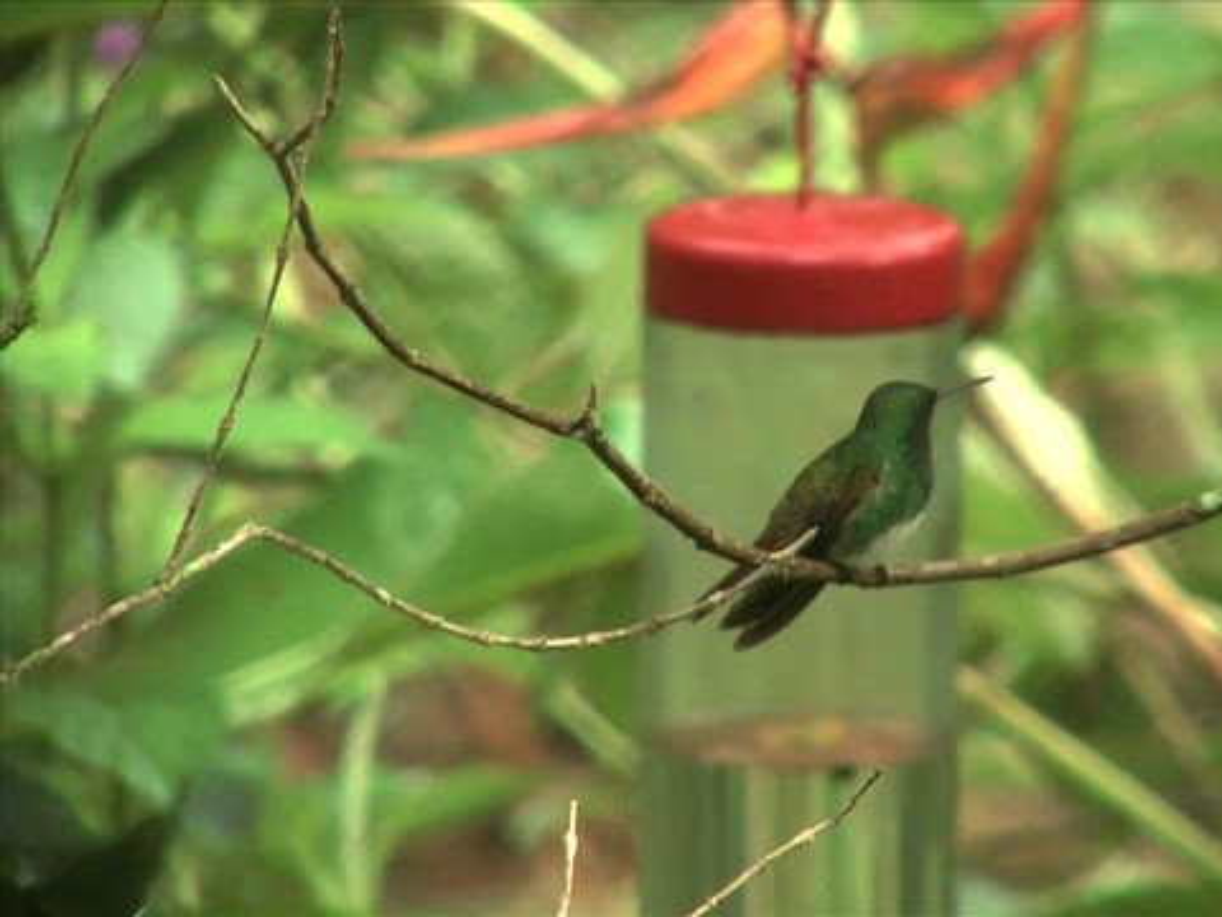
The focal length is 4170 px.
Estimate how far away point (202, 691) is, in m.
1.287
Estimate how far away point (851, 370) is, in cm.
116.4
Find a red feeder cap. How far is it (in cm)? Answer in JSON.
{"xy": [803, 263], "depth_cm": 111.0}
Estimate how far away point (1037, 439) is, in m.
1.500
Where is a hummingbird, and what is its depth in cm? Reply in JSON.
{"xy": [846, 505], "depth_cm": 102.9}
